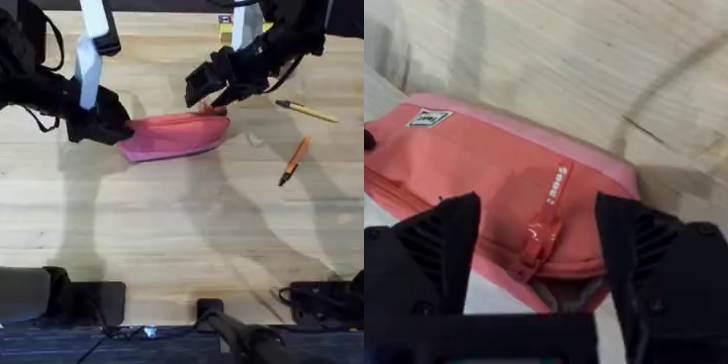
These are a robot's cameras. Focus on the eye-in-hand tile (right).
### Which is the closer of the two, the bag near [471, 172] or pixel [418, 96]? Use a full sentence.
Weighing the bag near [471, 172] against pixel [418, 96] for camera distance, the nearer is the bag near [471, 172].

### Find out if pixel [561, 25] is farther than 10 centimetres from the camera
Yes.

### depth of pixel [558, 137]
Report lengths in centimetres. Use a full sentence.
From the lens, pixel [558, 137] is about 25.2 centimetres away.

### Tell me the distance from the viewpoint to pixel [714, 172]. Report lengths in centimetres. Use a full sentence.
Pixel [714, 172] lies at roughly 21.9 centimetres from the camera.

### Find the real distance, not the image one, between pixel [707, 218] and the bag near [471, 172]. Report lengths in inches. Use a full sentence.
The Euclidean distance from pixel [707, 218] to the bag near [471, 172] measures 5.8 inches.

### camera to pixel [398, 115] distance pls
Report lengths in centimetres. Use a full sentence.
The range from the camera to pixel [398, 115] is 28.7 centimetres.

